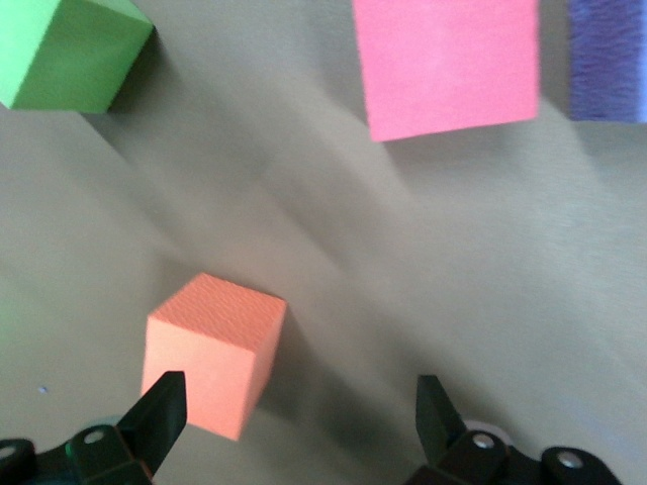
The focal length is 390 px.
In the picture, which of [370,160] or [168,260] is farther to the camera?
[168,260]

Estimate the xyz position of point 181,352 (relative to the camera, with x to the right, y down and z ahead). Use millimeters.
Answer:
(-77, 56, 206)

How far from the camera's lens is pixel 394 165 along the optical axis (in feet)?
0.692

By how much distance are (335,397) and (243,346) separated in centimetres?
9.7

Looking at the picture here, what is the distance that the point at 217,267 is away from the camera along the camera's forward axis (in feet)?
0.826

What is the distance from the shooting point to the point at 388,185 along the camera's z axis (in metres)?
0.215

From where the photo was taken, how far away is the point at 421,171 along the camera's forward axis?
0.209 meters

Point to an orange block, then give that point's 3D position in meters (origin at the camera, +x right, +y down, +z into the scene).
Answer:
(212, 355), at (-0.059, 0.056, 0.203)

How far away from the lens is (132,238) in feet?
0.844

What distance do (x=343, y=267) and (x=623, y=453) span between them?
0.207 meters

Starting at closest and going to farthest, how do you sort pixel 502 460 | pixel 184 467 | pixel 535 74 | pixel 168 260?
pixel 502 460, pixel 535 74, pixel 168 260, pixel 184 467

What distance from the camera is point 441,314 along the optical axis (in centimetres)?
23.3

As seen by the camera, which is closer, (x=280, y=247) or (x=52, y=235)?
(x=280, y=247)

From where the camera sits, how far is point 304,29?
0.650ft

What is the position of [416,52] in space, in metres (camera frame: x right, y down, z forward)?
(0.032, -0.069, 0.139)

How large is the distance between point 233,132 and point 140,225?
9.1 centimetres

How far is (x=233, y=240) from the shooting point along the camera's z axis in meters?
0.244

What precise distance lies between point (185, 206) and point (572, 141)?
21.7 centimetres
